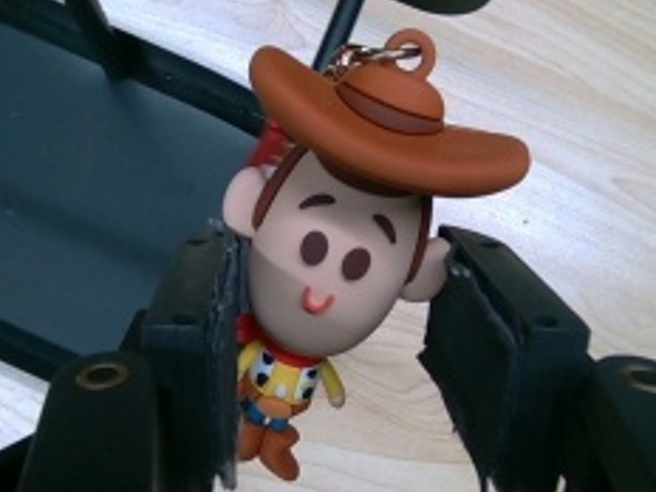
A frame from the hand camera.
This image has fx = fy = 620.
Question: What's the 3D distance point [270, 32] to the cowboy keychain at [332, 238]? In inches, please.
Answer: 9.6 inches

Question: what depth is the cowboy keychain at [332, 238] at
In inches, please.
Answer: 3.7 inches

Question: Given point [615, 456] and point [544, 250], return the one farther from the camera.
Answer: point [544, 250]

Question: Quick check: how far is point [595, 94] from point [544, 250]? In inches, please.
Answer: 3.4 inches

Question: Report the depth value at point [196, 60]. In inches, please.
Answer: 12.0 inches

